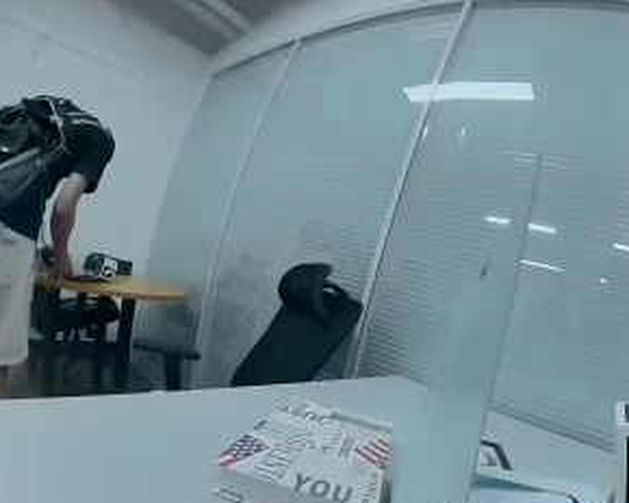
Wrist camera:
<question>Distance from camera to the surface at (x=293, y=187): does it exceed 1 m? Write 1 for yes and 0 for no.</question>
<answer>1</answer>
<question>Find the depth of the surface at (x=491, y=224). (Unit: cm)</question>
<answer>95 cm.</answer>
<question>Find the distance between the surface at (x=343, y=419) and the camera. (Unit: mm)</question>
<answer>458 mm.</answer>
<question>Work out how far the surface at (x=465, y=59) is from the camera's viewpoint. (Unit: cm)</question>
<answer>123 cm.</answer>
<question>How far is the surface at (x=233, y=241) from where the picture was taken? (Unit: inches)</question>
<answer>74 in.</answer>
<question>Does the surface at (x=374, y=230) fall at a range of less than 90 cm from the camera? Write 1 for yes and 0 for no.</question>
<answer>0</answer>
